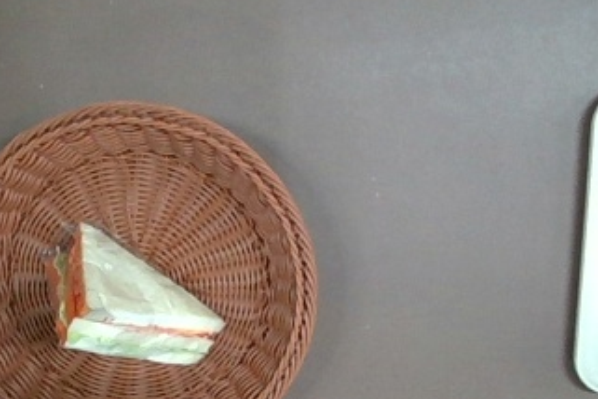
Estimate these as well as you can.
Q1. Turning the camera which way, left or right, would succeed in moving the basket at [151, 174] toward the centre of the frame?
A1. left

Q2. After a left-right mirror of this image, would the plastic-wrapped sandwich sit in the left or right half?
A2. right

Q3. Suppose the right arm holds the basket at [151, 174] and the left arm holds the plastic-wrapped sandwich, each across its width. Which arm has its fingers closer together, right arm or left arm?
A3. left arm

